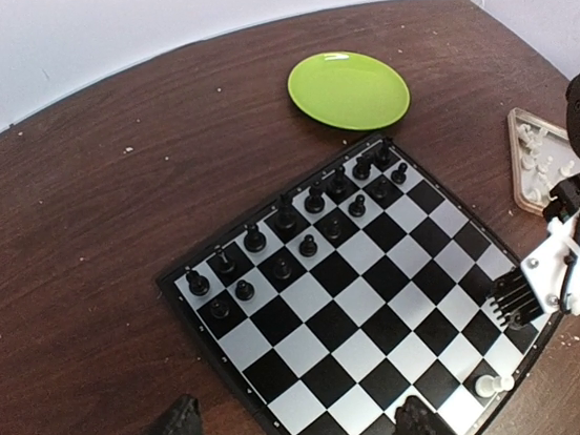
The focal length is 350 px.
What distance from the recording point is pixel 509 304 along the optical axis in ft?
0.58

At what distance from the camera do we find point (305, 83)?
42.6 cm

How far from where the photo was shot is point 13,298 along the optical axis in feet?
0.95

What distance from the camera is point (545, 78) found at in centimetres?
48.8

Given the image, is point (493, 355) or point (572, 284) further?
point (493, 355)

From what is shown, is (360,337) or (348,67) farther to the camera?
(348,67)

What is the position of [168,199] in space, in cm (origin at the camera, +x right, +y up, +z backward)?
(-12.5, 2.0, -35.1)

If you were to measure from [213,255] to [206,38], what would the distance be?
385 millimetres

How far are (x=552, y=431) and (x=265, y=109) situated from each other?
47.0 centimetres

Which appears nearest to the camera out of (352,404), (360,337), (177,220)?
(352,404)

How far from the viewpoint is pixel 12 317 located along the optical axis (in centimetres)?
28.1

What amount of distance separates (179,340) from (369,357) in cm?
15.9

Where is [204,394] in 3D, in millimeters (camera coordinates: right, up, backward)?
(-70, -143, -257)

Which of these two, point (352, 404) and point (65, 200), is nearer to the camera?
point (352, 404)

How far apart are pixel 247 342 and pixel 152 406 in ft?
0.33

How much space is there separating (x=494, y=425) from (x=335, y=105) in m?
0.38

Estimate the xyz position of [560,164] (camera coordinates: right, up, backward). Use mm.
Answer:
(369, 77, -384)

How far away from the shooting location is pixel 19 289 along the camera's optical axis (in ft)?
0.97

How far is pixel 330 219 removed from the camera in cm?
32.0

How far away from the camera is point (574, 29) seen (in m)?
0.48

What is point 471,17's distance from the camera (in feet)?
1.89

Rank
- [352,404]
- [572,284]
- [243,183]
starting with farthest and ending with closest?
[243,183], [352,404], [572,284]
